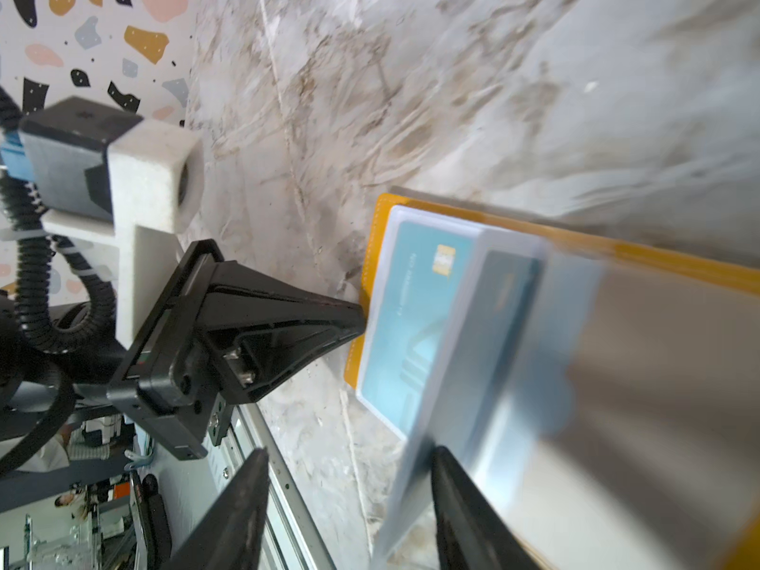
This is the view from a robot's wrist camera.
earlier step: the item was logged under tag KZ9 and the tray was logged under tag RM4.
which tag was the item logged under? the item was logged under tag KZ9.
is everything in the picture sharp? no, the pale flap and the area on the lower right are quite blurry.
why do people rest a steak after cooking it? resting helps the meat hold onto its juices when it's cut.
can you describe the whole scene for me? a black robot gripper with a white and dark grey camera mount sits beside a marbled surface, next to a flat item with orange edges and a light blue panel. another pair of dark gripper fingers pokes in from the bottom, near a blurry pale flap. there's a colorful terrazzo-style pattern in the top left and a cluttered background at the bottom left.
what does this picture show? it shows robot grippers working around a flat item with orange edges and a light blue panel on a marbled surface.
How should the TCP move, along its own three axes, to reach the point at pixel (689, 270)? 9.1 cm right, then 5.2 cm up, then 1.4 cm forward
